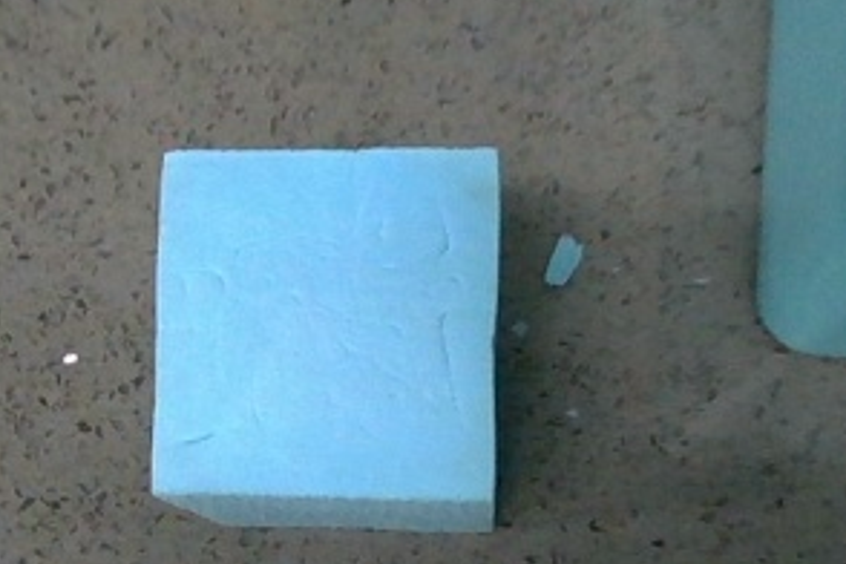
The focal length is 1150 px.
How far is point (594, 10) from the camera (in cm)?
25.6
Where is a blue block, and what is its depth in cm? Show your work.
Location: (329, 277)
Endpoints: (158, 334), (492, 341)
Size in pixels = sqrt((492 - 158)**2 + (341 - 334)**2) = 334 px
Physical size ~ 5.5 cm
Depth = focal length * physical size / size in pixels = 1150 * 5.5 / 334 = 18.9 cm
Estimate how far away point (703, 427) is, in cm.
23.9
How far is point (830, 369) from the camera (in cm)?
23.9
